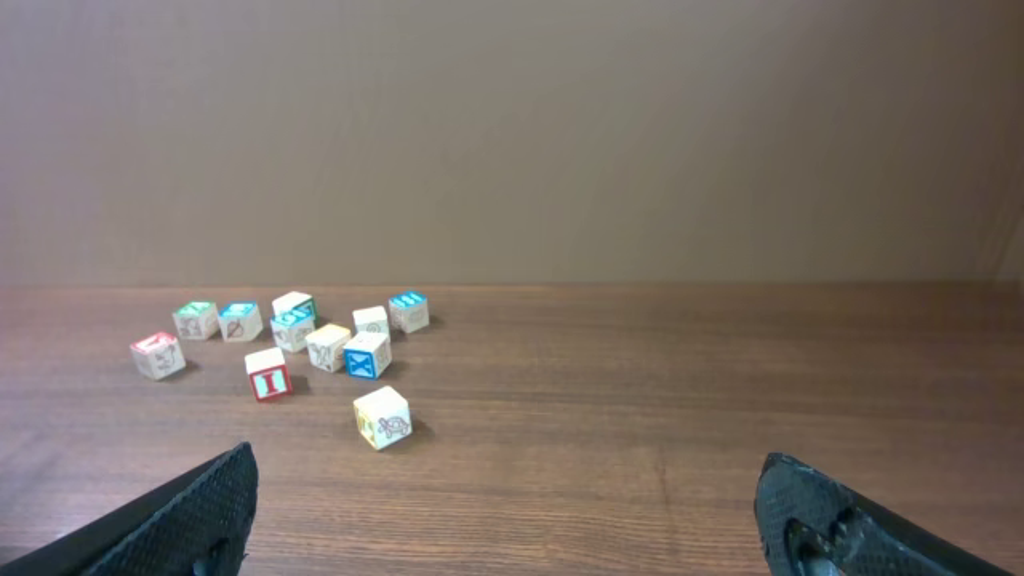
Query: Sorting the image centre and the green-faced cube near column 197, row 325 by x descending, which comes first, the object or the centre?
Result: the centre
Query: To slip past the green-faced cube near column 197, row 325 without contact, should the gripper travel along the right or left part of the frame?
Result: right
